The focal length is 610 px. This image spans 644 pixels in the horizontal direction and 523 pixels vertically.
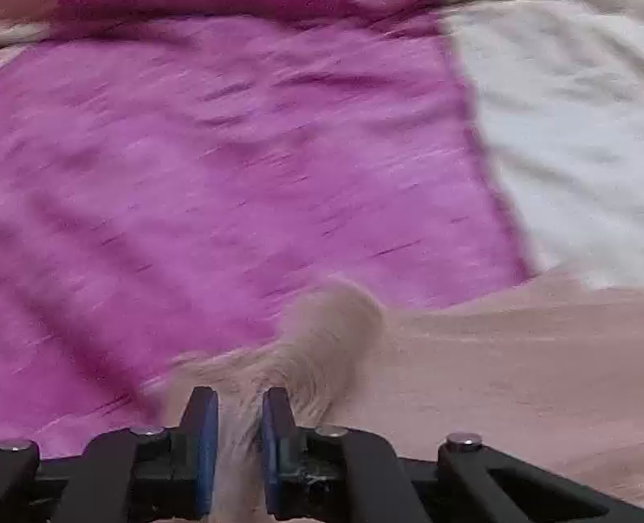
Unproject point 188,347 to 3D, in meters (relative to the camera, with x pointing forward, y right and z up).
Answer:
(0.230, -0.051, -0.033)

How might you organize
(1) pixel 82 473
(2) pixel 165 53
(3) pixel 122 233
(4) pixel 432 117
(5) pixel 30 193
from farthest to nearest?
(2) pixel 165 53
(4) pixel 432 117
(5) pixel 30 193
(3) pixel 122 233
(1) pixel 82 473

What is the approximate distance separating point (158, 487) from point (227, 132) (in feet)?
1.072

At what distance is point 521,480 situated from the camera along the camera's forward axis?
88mm

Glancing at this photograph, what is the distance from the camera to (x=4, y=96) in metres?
0.435

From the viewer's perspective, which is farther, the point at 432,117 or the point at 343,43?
the point at 343,43

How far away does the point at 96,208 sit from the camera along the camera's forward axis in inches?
11.60

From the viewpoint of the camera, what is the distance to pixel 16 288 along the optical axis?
0.824 ft

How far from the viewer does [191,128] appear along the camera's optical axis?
38.7cm

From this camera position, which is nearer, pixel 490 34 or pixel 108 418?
pixel 108 418

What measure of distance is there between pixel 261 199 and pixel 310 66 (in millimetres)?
202

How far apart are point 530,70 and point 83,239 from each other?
411 mm

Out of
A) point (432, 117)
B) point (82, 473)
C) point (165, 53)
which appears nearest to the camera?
point (82, 473)

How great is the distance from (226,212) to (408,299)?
108 mm

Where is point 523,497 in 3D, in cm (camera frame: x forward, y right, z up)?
(8.6, 3.2, -3.6)

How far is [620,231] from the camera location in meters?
0.324

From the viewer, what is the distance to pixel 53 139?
366mm

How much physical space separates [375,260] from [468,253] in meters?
0.050

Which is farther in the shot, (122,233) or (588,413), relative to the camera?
(122,233)

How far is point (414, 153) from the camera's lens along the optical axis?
38.2 cm

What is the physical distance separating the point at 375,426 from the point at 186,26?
0.444 metres

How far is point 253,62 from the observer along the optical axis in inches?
18.87

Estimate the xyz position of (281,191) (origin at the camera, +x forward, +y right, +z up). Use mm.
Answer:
(338, -23, 39)
